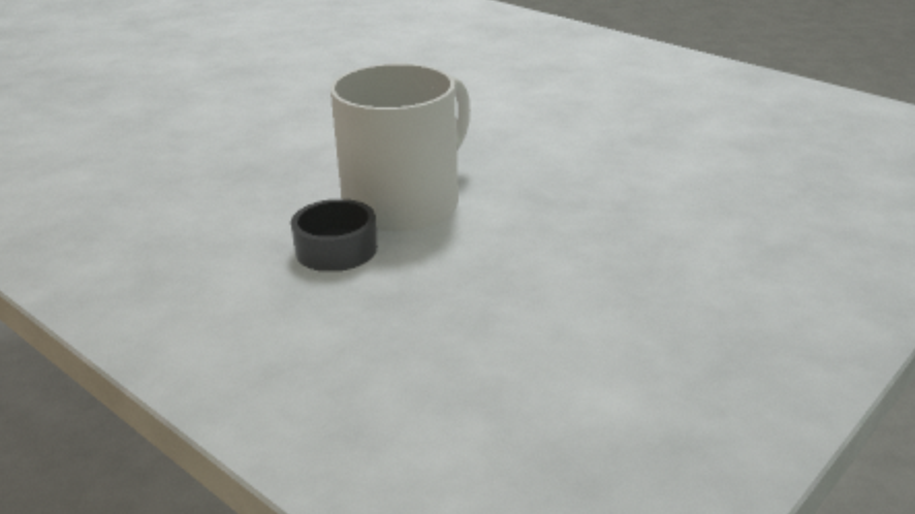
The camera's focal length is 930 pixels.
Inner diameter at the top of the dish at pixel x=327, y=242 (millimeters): 48
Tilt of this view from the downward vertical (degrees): 58
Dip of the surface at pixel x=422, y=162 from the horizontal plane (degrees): 90
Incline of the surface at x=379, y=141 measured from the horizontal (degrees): 90
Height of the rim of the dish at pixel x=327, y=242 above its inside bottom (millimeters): 21
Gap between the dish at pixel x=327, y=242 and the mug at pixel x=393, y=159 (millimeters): 6
